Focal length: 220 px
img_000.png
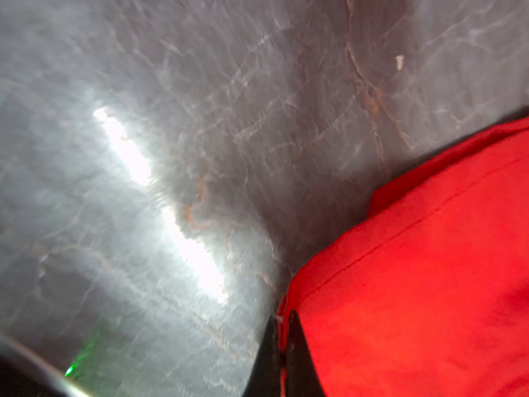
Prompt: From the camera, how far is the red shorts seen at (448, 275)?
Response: about 5.5 inches

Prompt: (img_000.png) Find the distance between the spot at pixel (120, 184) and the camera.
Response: about 3.9 inches

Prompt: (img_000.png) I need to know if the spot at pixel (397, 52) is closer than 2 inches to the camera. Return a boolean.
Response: false

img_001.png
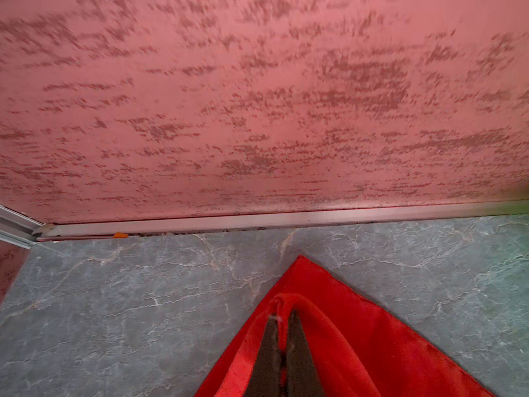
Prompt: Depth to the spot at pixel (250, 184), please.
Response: about 12.2 inches

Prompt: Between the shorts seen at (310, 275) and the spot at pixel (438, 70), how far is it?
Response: about 9.4 inches

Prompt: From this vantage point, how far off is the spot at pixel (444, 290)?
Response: about 10.4 inches

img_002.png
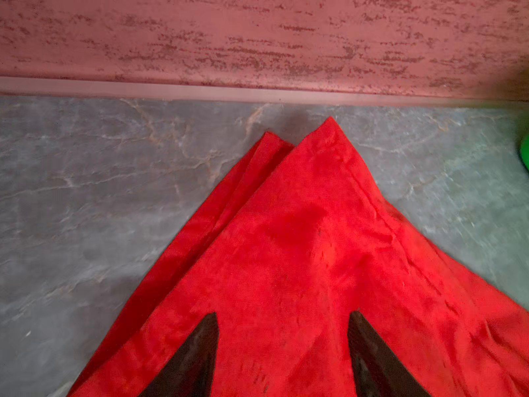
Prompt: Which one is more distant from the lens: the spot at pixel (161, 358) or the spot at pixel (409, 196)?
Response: the spot at pixel (409, 196)

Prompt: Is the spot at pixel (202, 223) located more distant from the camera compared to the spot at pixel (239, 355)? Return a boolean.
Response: true

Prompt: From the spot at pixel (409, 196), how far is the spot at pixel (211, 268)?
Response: about 9.2 inches

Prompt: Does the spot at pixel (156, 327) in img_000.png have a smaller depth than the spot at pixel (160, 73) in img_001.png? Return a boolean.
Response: true

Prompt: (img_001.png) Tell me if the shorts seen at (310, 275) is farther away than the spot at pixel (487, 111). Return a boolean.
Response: true

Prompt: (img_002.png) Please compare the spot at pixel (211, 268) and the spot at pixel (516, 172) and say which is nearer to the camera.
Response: the spot at pixel (211, 268)

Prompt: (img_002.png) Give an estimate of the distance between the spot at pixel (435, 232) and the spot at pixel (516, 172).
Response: about 6.1 inches

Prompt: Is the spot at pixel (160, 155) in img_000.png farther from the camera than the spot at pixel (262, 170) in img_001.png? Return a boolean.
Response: false

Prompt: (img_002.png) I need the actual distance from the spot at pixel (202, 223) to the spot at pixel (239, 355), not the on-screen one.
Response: about 4.5 inches

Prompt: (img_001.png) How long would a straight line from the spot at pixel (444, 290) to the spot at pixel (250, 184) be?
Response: about 10.9 inches

